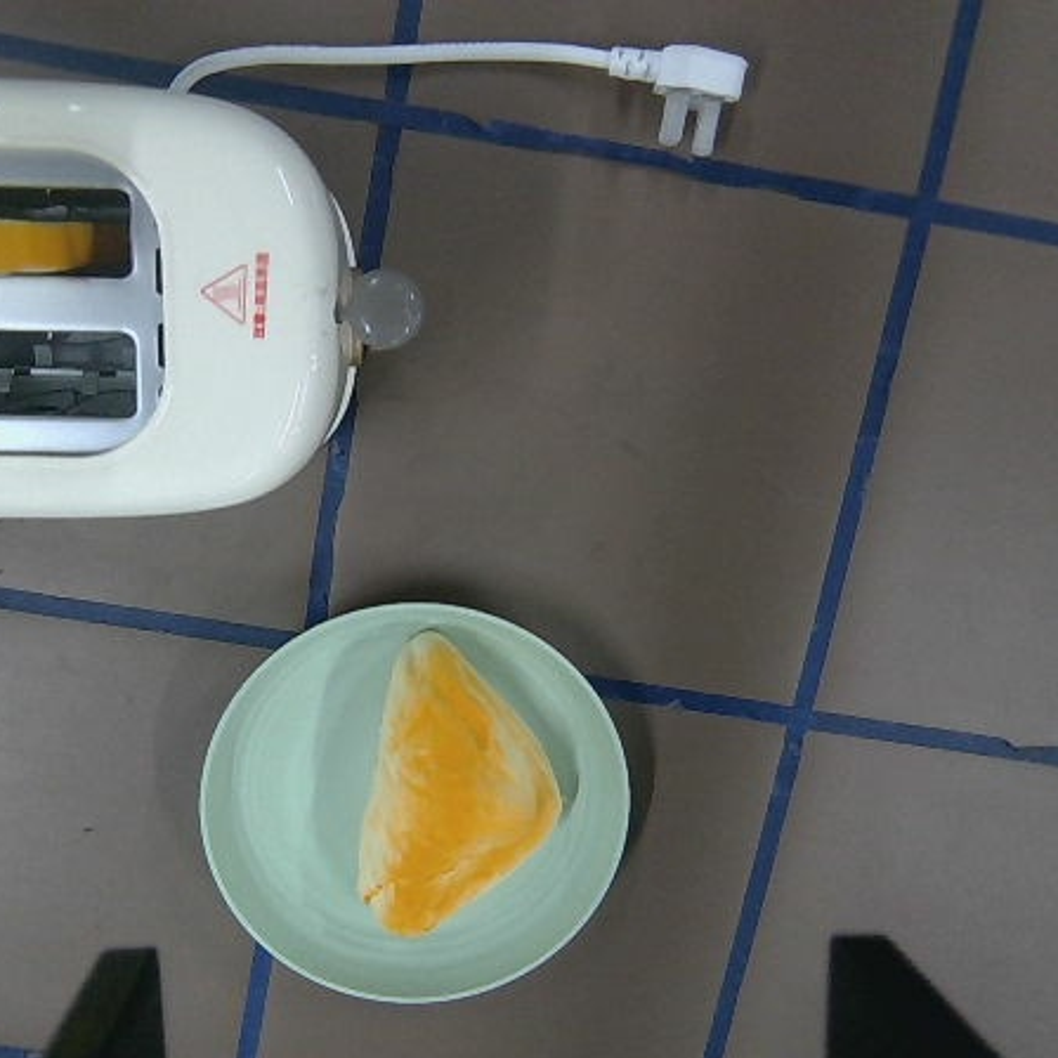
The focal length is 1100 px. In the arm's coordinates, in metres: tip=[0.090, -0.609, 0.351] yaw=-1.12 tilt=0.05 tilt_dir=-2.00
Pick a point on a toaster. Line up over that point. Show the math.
Toaster: pixel (161, 379)
Going straight down, the gripper lands at: (412, 586)
Error right in the image: about -0.078 m
Error up in the image: about 0.092 m
Image right, in the arm's axes = (cos(yaw), sin(yaw)) = (cos(-1.12), sin(-1.12)) = (0.436, -0.900)
Image up, in the arm's axes = (-sin(yaw), cos(yaw)) = (0.900, 0.436)
Move = error right * image right + error up * image up = -0.078 * (0.436, -0.900) + 0.092 * (0.900, 0.436) = (0.049, 0.110) m
Goal = tip + move = (0.090, -0.609) + (0.049, 0.110) = (0.139, -0.499) m
Distance to move = sqrt(0.049^2 + 0.110^2) = 0.120 m
Lined up already (within 0.02 m)? 0.120 >= 0.02, so no
